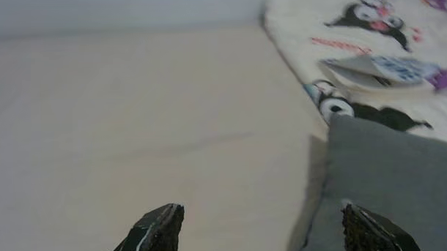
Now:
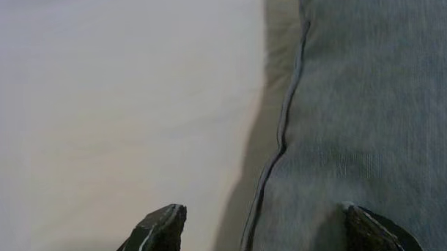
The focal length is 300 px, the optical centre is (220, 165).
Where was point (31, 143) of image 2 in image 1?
hidden
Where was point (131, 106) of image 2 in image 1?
[227, 205]
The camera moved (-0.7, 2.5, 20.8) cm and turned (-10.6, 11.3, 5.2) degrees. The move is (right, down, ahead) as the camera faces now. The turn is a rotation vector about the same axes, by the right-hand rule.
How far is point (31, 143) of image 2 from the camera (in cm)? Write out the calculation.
In image 1: hidden, so can't triangulate
Estimated depth ≈ 19.8 cm
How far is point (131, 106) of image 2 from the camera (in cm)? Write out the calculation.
In image 1: (227, 205)
Lens distortion: small
With the camera's turn undone = (227, 205) rotated by (10.6, -11.3, -5.2) degrees = (168, 151)
Disparity in y = 151 - 106 = 45 px
Pixels from centre = 151 - 165 = -14 px
Depth = (focal length * move down - pixels from centre * move ahead) / disparity = (300 * 2.5 - (-14) * 20.8) / 45 = (750 - (-291.2)) / 45 = 1041.2 / 45 = 23.1 cm
